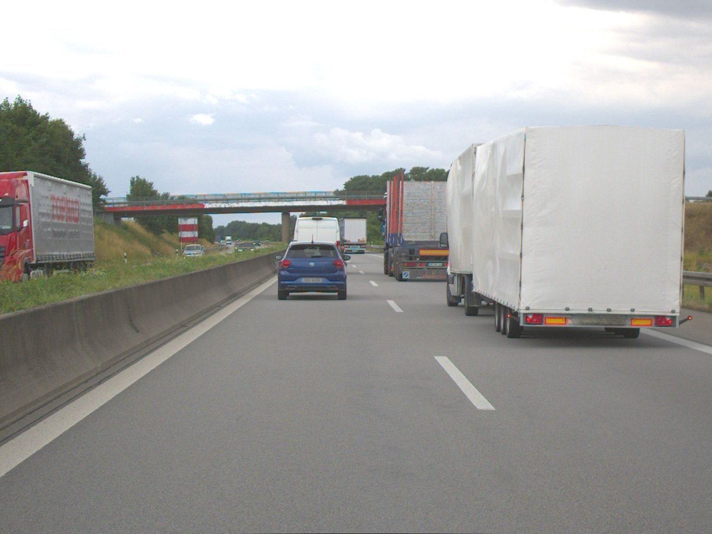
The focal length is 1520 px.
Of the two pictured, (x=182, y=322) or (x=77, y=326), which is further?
(x=182, y=322)

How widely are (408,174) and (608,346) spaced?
37.2 metres

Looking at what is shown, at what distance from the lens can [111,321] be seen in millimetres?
18195

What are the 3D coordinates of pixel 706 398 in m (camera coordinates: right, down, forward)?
(3.27, 1.22, 14.22)

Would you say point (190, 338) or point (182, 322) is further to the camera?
point (182, 322)

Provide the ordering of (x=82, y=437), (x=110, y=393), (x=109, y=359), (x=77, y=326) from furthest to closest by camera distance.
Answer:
1. (x=109, y=359)
2. (x=77, y=326)
3. (x=110, y=393)
4. (x=82, y=437)

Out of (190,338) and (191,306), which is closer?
(190,338)

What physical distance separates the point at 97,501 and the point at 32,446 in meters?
2.37

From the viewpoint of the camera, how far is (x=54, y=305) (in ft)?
51.4

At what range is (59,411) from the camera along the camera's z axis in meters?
13.1

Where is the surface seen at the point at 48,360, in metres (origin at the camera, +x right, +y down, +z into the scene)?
(-2.89, 0.87, 14.33)

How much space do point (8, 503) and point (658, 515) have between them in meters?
3.66

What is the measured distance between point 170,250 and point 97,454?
67.5 ft

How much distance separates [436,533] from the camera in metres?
7.76

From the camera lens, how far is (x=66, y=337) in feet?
50.4

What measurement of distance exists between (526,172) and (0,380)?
37.0 feet

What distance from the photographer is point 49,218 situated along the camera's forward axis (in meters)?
50.3

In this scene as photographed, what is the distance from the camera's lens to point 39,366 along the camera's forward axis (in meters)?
13.8

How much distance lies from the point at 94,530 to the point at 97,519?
0.31m

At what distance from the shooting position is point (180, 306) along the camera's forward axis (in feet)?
83.1

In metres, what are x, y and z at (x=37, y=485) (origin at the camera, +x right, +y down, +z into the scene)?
(-1.93, 1.32, 9.26)

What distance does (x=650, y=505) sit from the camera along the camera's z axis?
8584mm

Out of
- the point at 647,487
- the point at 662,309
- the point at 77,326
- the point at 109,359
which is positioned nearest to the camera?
the point at 647,487
